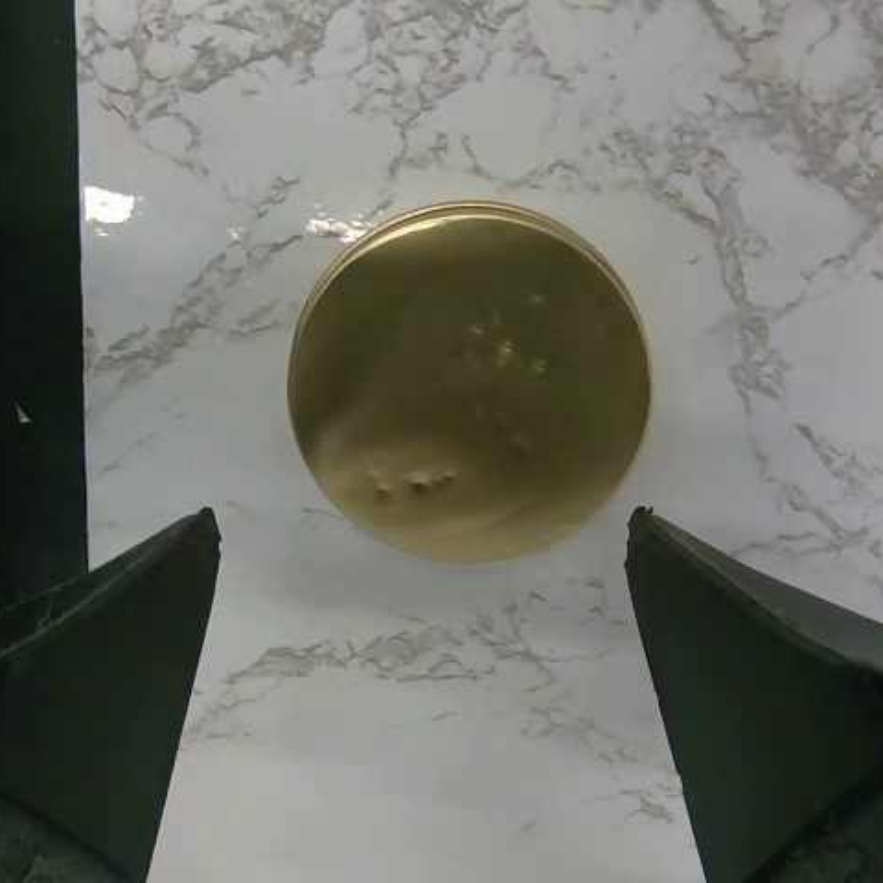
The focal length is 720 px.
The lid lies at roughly 16.1 cm from the camera.
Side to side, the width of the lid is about 8.1 cm.
